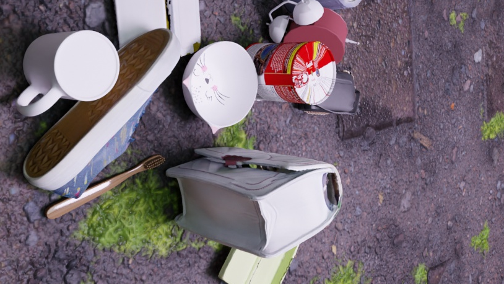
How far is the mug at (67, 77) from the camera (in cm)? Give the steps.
Edges: (23, 70), (119, 70)
Physical span ≈ 10.4 cm
Apparent span = 119 - 23 = 96 px
Focal length ≈ 570 px
Distance from the camera = focal length * physical span / apparent span = 570 * 10.4 / 96 = 61.8 cm
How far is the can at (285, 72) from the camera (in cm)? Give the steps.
Edges: (256, 72), (336, 72)
Physical span ≈ 11.4 cm
Apparent span = 336 - 256 = 80 px
Distance from the camera = focal length * physical span / apparent span = 570 * 11.4 / 80 = 81.2 cm
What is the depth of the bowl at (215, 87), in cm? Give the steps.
Edges: (216, 41), (216, 132)
Physical span ≈ 12.3 cm
Apparent span = 132 - 41 = 91 px
Distance from the camera = focal length * physical span / apparent span = 570 * 12.3 / 91 = 77.0 cm
